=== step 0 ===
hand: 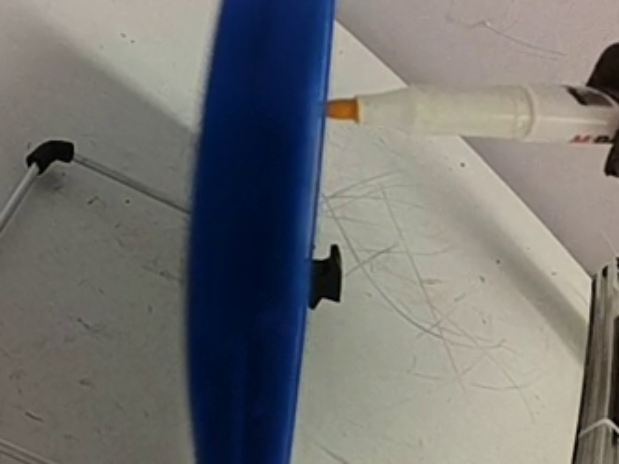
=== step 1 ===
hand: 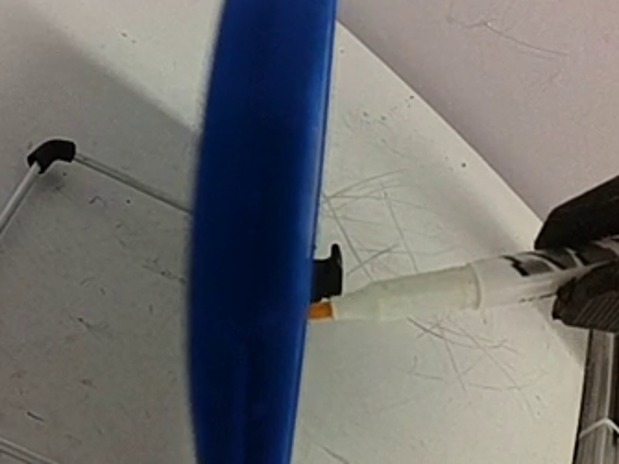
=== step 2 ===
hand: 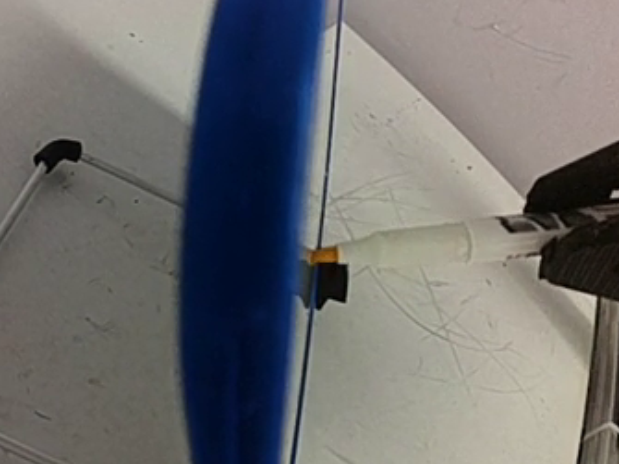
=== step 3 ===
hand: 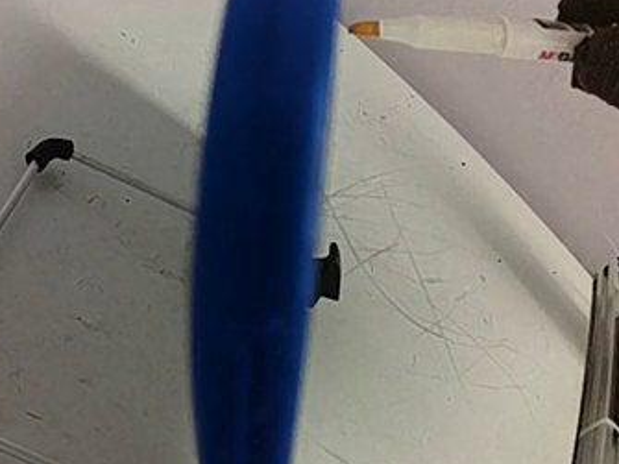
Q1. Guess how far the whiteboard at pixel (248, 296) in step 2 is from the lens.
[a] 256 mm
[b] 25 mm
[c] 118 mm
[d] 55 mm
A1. d

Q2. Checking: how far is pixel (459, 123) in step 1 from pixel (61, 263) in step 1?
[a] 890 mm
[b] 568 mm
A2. b

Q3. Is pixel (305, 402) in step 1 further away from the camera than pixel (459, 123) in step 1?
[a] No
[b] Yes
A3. a

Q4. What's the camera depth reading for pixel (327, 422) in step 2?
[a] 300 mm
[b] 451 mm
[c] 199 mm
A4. a

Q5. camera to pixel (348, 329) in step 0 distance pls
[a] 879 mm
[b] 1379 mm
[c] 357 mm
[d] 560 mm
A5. c

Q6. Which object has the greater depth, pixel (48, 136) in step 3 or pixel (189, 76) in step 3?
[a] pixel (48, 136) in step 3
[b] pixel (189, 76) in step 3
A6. b

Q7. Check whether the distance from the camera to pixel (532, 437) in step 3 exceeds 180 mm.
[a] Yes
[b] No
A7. a

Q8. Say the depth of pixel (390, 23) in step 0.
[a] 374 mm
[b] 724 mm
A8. b

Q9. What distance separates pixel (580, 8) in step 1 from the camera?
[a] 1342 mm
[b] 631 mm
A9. b

